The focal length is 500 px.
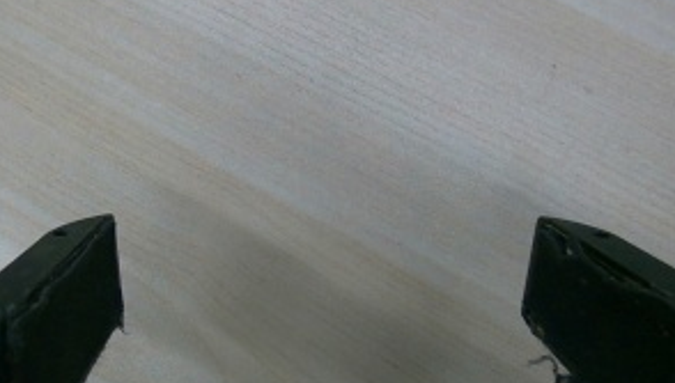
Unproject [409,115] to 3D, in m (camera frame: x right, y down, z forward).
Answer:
(0.018, -0.020, 0.135)

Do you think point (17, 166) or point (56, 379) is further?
point (17, 166)

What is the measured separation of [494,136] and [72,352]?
0.110 metres

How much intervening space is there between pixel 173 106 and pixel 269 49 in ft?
0.098

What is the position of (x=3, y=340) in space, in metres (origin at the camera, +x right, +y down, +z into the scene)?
(-0.041, 0.018, 0.056)

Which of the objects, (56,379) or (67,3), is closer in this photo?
(56,379)

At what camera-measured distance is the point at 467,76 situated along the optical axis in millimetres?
138

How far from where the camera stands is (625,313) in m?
0.074

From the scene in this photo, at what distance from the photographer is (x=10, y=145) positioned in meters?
0.123

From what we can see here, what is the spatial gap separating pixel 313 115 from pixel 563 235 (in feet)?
0.224

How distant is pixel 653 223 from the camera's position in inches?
5.35

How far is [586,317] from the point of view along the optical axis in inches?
3.20

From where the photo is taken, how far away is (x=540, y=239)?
92 mm

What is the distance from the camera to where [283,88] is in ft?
0.435

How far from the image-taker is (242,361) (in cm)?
12.2

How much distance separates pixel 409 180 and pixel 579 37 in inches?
2.36

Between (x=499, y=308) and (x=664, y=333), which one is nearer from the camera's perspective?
(x=664, y=333)

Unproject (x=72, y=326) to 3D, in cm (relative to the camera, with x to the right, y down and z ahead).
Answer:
(-4.1, 2.1, 7.1)

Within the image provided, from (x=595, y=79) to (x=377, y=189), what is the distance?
0.213ft

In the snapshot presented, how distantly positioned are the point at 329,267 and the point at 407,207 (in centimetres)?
2.5

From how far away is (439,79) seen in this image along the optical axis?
0.137 metres
